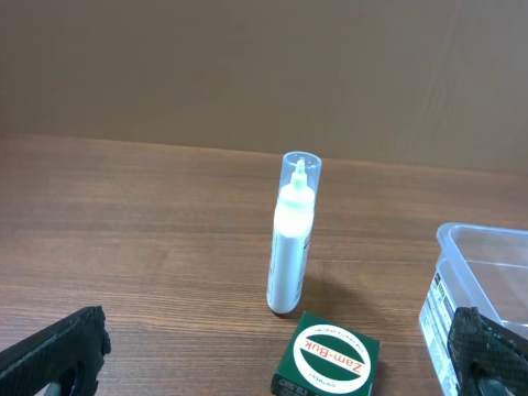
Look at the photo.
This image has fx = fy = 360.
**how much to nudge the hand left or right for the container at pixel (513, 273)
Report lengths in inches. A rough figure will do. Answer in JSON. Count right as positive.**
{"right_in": 8}

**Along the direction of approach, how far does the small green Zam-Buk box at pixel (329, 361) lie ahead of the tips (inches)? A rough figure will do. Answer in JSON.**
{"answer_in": 4}

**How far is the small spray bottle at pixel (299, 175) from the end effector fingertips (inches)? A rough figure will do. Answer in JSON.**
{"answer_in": 7}

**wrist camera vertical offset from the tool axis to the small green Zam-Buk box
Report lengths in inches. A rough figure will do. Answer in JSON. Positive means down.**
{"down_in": 6}

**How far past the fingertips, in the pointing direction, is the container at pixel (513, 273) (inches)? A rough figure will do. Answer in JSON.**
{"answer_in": 7}

